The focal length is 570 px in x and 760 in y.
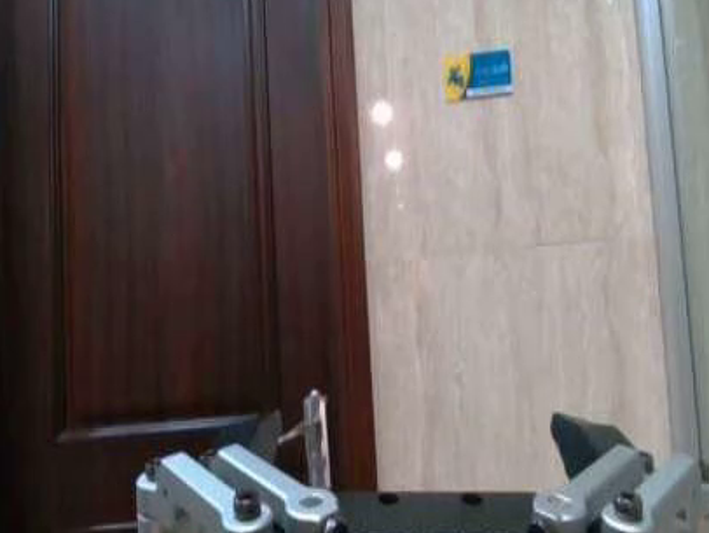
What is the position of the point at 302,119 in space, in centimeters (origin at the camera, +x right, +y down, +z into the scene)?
(-10.0, -21.6, 111.6)

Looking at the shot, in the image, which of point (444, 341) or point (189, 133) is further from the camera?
point (189, 133)

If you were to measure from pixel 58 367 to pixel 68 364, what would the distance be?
21mm

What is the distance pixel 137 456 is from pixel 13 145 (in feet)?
1.746

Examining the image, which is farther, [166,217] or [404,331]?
[166,217]

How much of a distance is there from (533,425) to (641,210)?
33.1 centimetres

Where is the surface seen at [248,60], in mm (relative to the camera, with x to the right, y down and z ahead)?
(-209, -308, 1136)

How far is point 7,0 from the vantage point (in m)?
1.193

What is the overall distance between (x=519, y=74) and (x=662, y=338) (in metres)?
0.414

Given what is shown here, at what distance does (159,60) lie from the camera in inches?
45.56

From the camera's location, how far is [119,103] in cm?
116.0

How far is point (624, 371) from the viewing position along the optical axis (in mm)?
929

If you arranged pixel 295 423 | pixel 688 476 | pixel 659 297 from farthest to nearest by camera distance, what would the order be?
pixel 295 423
pixel 659 297
pixel 688 476

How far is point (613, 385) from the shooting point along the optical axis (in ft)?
3.050

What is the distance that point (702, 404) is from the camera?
0.862 metres

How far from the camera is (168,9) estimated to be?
45.77 inches

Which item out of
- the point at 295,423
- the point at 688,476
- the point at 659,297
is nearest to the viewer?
the point at 688,476

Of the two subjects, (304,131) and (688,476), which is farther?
(304,131)

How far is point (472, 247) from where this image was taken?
0.973 meters

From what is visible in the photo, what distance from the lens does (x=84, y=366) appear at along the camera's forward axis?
3.714 feet

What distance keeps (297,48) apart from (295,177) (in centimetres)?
19.5

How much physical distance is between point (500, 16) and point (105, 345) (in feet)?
2.871

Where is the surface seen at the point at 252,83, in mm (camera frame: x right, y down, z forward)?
(-201, -273, 1133)
